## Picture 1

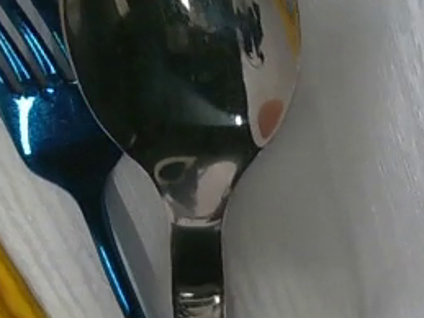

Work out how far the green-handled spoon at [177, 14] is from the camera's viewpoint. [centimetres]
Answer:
10.4 cm
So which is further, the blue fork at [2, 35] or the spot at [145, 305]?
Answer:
the spot at [145, 305]
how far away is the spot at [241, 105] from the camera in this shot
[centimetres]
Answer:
11.0 cm
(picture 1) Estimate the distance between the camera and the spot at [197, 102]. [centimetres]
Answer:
10.9 cm
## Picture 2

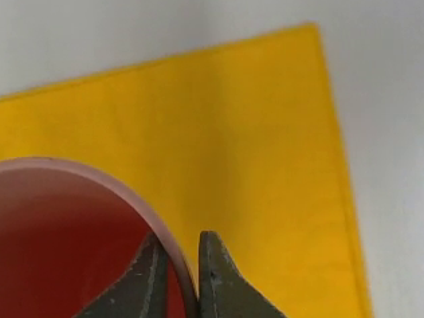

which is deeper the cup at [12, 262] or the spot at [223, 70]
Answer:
the spot at [223, 70]
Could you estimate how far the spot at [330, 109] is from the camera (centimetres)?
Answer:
28.0 cm
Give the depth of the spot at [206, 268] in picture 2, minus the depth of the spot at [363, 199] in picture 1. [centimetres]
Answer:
-2.1 cm
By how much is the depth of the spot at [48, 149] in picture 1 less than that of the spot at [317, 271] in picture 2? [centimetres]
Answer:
15.2 cm
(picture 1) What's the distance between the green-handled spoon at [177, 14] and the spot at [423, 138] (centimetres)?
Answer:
5.7 cm
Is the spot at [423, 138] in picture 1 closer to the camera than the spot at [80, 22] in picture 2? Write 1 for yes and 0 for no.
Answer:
1
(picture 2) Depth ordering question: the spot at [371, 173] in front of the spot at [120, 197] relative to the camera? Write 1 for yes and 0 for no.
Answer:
0
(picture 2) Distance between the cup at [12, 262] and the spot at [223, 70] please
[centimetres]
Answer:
16.8 cm
